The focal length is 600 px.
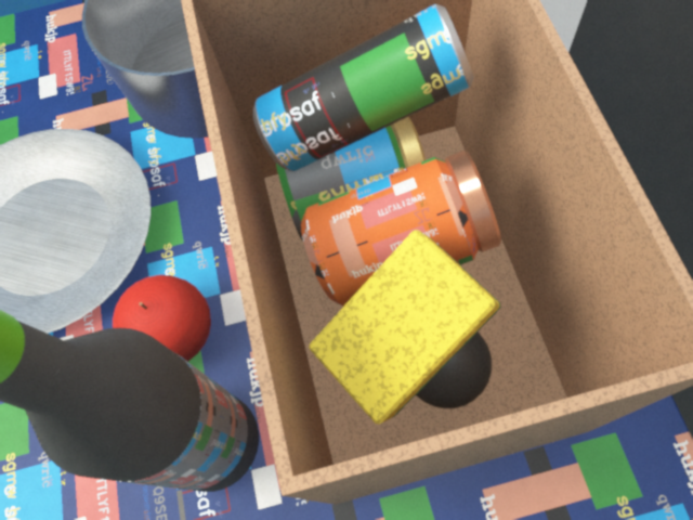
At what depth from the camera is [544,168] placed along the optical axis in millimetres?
384

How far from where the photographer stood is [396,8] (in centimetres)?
41.8

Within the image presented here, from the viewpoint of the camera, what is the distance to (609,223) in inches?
12.53

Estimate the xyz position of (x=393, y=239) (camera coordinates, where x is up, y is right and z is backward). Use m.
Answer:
(0.012, 0.028, -0.354)

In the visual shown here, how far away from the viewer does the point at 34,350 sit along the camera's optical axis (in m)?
0.22

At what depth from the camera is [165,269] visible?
0.54m

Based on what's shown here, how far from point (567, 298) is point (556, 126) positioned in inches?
4.77

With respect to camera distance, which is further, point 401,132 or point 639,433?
point 639,433

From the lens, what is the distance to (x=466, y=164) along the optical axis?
35.6 cm

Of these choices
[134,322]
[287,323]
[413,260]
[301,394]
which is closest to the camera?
[413,260]

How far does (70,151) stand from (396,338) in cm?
42.0

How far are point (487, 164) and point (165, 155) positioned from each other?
31.0cm

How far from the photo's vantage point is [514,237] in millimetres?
482

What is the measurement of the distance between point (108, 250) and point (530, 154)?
1.225 feet

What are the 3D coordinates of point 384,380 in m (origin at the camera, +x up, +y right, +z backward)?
(-0.065, 0.021, -0.323)

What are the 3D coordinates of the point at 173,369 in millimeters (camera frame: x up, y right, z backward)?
(-56, -88, -306)

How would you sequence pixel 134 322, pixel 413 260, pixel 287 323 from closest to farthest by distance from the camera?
pixel 413 260 < pixel 287 323 < pixel 134 322

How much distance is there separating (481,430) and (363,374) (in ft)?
0.30

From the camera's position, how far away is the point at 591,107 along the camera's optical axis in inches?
12.17

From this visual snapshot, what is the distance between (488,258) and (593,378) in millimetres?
147

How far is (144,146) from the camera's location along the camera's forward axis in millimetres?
594

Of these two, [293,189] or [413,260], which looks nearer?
[413,260]

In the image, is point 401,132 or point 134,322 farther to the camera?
point 134,322
